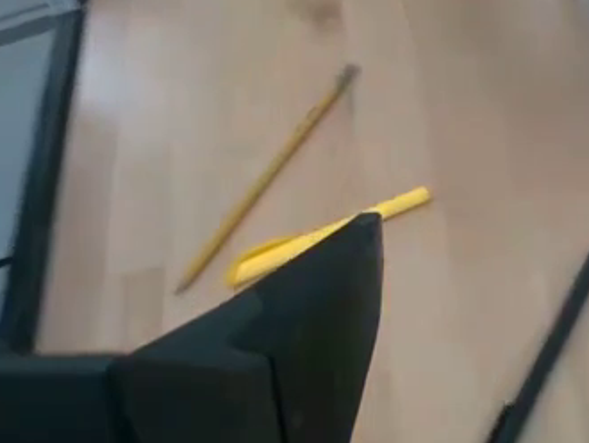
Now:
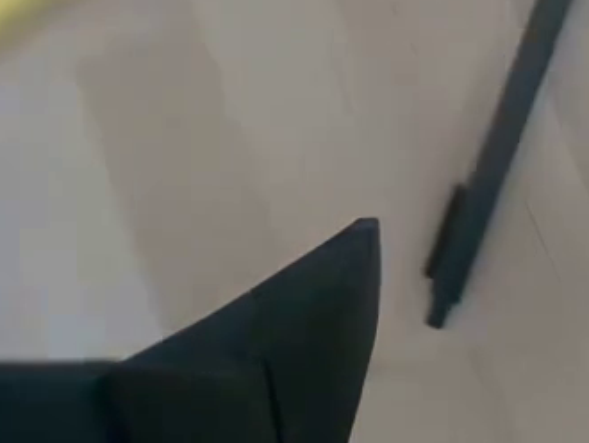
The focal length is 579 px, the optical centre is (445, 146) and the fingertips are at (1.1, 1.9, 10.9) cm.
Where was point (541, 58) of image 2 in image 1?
[564, 332]
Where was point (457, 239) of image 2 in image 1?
[502, 437]
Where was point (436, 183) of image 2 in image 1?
[494, 400]
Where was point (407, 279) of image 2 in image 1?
out of view
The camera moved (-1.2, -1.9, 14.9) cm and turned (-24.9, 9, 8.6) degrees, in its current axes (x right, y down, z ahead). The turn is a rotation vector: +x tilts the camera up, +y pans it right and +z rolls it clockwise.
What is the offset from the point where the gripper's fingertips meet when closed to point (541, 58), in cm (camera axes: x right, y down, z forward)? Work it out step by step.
Match in image 1: (564, 332)
Lens distortion: small
With the camera's turn undone = (564, 332) rotated by (24.9, -9, -8.6) degrees = (474, 61)
Parallax in x = 474 − 541 = -67 px
Pixels from centre = 474 − 445 = 29 px
Depth = (focal length × move right − pixels from centre × move ahead) ÷ parallax = (579 × (-1.2) − 29 × 14.9) ÷ (-67) = (-694.8 − 432.1) ÷ (-67) = -1126.9 ÷ (-67) = 16.8 cm
Right of the camera = (x − centre x) × depth ÷ focal length = (541 − 445) × 16.8 ÷ 579 = 2.8 cm
Down from the camera = (y − centre y) × depth ÷ focal length = (58 − 146) × 16.8 ÷ 579 = -2.6 cm
Offset = (right, down, depth) − fingertips = (2.8, -2.6, 16.8) − (1.1, 1.9, 10.9) = (1.7, -4.5, 5.9) cm
Between the fingers? no
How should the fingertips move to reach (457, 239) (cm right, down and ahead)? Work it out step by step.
Match in image 1: (502, 437)
Lens distortion: small
With the camera's turn undone = (502, 437) rotated by (24.9, -9, -8.6) degrees = (429, 160)
Parallax in y = 160 − 239 = -79 px
Pixels from centre = 160 − 146 = 14 px
Depth = (focal length × move down − pixels from centre × move ahead) ÷ parallax = (579 × (-1.9) − 14 × 14.9) ÷ (-79) = (-1100.1 − 208.6) ÷ (-79) = -1308.7 ÷ (-79) = 16.6 cm
Right of the camera = (x − centre x) × depth ÷ focal length = (457 − 445) × 16.6 ÷ 579 = 0.3 cm
Down from the camera = (y − centre y) × depth ÷ focal length = (239 − 146) × 16.6 ÷ 579 = 2.7 cm
Offset = (right, down, depth) − fingertips = (0.3, 2.7, 16.6) − (1.1, 1.9, 10.9) = (-0.8, 0.8, 5.7) cm
Between the fingers? no
